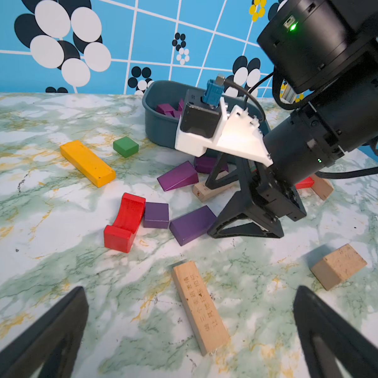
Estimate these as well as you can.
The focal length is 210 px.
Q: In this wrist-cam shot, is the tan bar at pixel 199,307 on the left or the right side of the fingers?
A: right
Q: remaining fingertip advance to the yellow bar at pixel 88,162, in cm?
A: 22.0 centimetres
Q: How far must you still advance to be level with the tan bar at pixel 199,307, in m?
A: 0.066 metres
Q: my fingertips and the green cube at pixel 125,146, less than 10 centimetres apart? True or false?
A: false
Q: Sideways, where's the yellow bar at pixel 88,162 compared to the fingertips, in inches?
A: left: 5.6 inches
